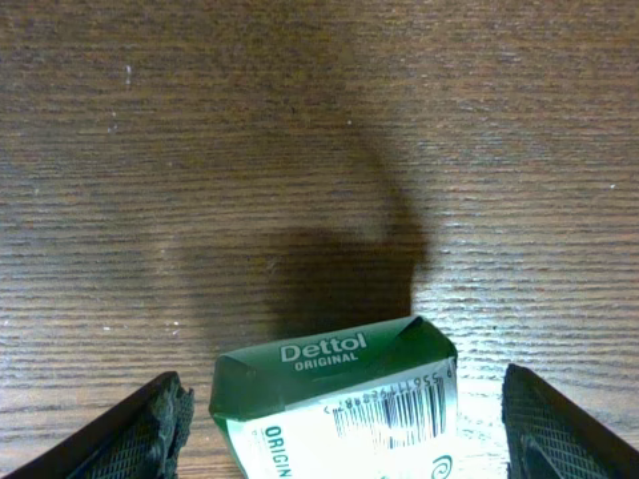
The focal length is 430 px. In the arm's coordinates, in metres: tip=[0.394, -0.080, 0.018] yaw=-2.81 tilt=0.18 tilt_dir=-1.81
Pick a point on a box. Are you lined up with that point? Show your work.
Box: pixel (333, 401)
Spot straight below the gripper: (326, 396)
Gap right in the image ≈ 0.000 m
Gap up in the image ≈ 0.004 m
Image right, in the arm's axes = (cos(yaw), sin(yaw)) = (cos(-2.81), sin(-2.81)) = (-0.946, -0.326)
Image up, in the arm's axes = (-sin(yaw), cos(yaw)) = (0.326, -0.946)
Move = gap right × image right + gap up × image up = 0.000 × (-0.946, -0.326) + 0.004 × (0.326, -0.946) = (0.001, -0.004) m
New position = tip + move = (0.394, -0.080) + (0.001, -0.004) = (0.395, -0.084) m
Distance to move = √(0.001² + (-0.004)²) = 0.004 m
Lined up (within 0.02 m)? 0.004 < 0.02, so yes
